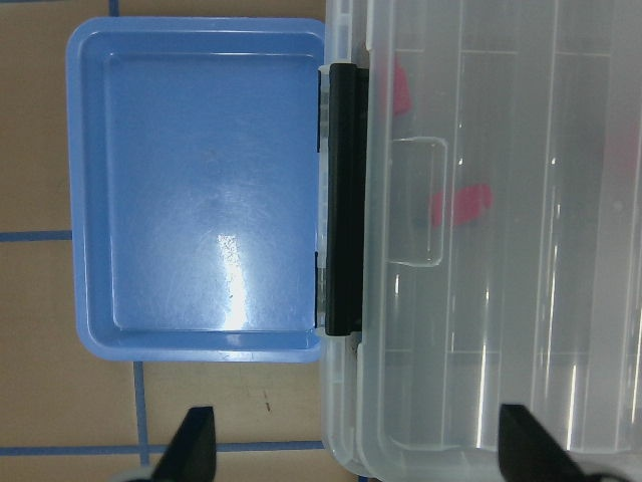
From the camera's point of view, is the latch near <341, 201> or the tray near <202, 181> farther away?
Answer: tray
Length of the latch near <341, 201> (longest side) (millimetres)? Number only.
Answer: 178
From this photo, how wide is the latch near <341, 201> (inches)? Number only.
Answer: 1.2
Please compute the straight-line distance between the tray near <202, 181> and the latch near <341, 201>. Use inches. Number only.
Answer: 8.7
